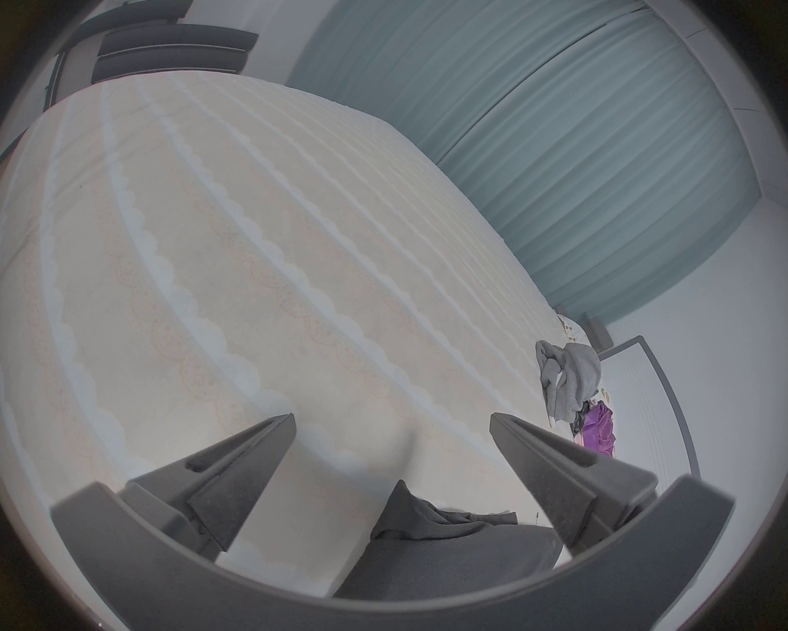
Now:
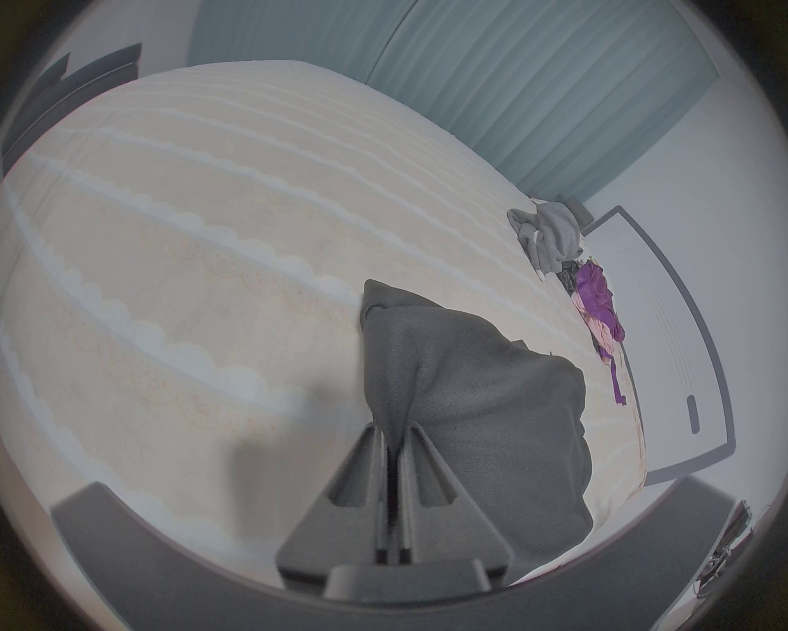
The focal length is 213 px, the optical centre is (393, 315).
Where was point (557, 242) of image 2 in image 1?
[577, 392]
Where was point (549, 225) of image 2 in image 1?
[574, 370]
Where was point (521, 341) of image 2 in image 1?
[511, 511]
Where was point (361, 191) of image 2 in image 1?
[408, 329]
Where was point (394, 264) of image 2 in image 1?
[417, 437]
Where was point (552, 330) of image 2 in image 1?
hidden
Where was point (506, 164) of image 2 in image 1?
[543, 274]
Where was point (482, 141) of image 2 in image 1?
[527, 247]
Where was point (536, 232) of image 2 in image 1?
[559, 374]
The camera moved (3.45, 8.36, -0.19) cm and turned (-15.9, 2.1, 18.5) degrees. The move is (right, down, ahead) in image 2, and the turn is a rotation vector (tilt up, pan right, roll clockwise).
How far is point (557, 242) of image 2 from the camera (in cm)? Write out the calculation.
Match in image 1: (577, 392)
Lens distortion: too large to triangulate
Depth by eye ~ 36.0 cm
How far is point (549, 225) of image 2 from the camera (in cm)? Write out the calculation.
Match in image 1: (574, 370)
Lens distortion: too large to triangulate
Depth by eye ~ 38.1 cm
